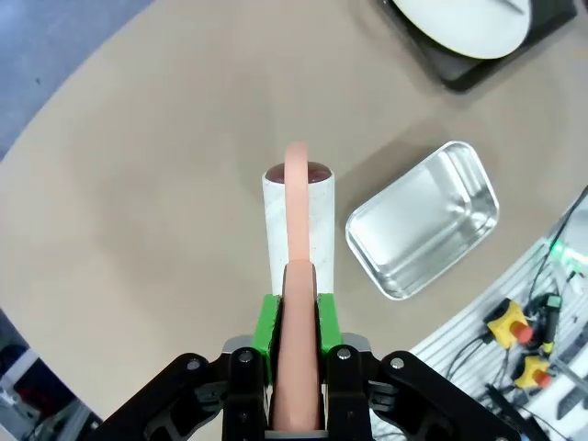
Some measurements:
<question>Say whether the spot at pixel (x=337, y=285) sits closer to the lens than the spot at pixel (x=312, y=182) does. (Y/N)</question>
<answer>N</answer>
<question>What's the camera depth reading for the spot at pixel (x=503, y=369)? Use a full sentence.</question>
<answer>By my estimate, the spot at pixel (x=503, y=369) is 669 mm from the camera.</answer>
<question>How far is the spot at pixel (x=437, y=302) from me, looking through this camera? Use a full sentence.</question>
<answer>Looking through the camera, the spot at pixel (x=437, y=302) is about 442 mm away.</answer>
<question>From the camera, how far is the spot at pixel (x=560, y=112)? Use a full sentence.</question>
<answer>The distance from the camera to the spot at pixel (x=560, y=112) comes out to 398 mm.</answer>
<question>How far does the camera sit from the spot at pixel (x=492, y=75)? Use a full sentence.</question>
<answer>The distance from the camera to the spot at pixel (x=492, y=75) comes out to 379 mm.</answer>
